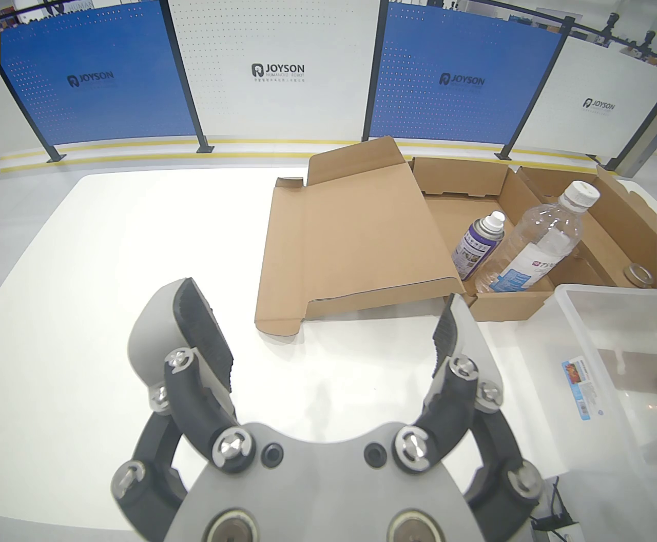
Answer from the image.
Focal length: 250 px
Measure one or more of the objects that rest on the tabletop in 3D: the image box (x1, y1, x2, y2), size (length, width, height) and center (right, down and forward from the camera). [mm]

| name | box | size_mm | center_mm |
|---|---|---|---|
| cardboard box | [255, 137, 464, 336] | [348, 257, 82] | [26, -78, 397] |

